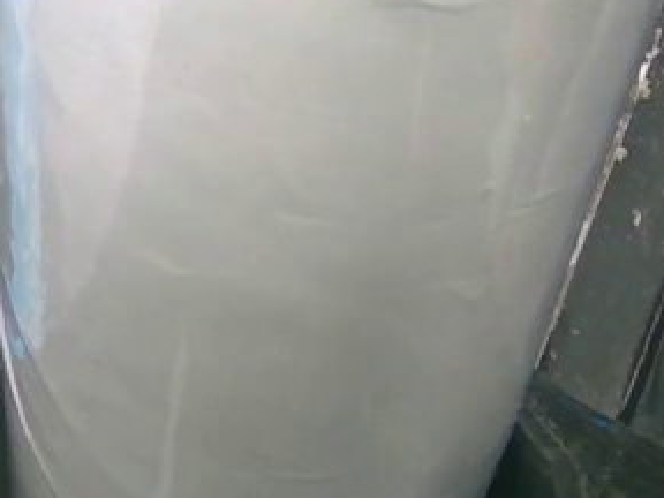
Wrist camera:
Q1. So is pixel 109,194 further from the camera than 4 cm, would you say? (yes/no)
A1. Yes

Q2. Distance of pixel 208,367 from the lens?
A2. The depth is 8.2 cm.

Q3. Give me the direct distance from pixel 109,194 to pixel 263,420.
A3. Estimated: 2.3 cm.

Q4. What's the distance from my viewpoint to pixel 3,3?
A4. Close to 7.8 cm.

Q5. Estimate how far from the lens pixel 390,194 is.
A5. Pixel 390,194 sits about 7.4 cm away.

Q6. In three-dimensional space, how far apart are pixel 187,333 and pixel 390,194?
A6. 2.0 cm or so.

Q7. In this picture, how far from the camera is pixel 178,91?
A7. Its depth is about 7.0 cm.

